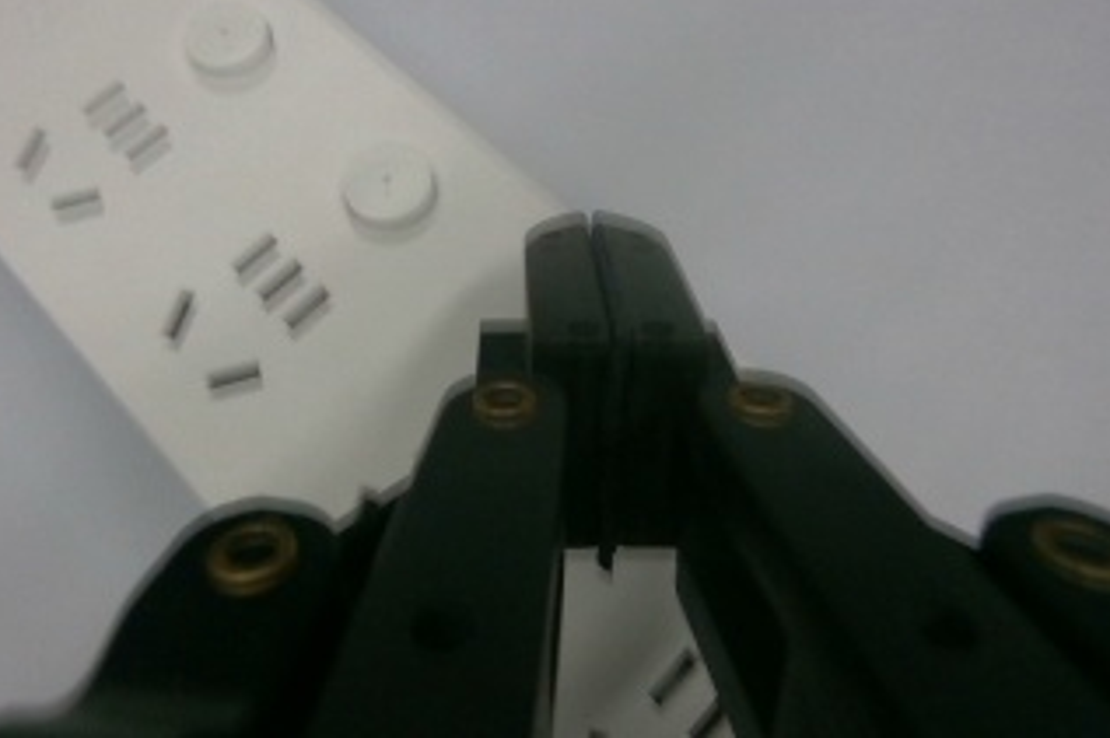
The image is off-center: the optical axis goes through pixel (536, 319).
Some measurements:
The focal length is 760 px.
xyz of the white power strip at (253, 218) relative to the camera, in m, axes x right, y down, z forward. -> [-0.045, -0.016, 0.120]
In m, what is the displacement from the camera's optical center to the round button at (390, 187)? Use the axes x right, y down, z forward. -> [-0.023, -0.021, 0.120]
